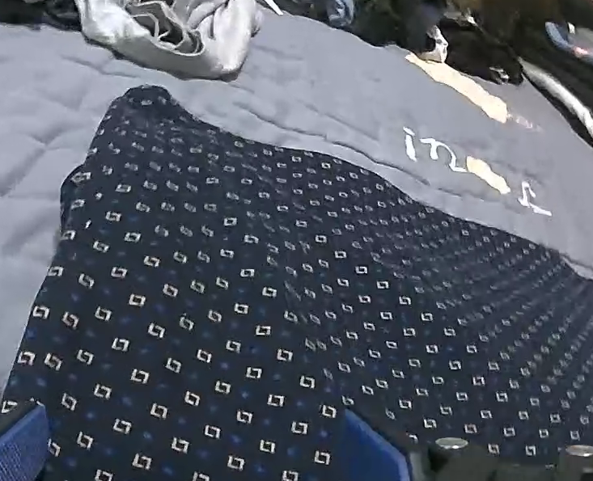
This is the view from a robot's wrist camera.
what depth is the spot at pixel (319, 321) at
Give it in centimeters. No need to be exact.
24
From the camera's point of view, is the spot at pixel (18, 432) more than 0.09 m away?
yes
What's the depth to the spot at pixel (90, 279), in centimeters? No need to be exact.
19
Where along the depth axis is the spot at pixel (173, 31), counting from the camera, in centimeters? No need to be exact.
48
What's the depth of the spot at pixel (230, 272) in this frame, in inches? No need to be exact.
9
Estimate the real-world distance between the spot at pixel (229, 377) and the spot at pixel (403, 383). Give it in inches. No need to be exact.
3
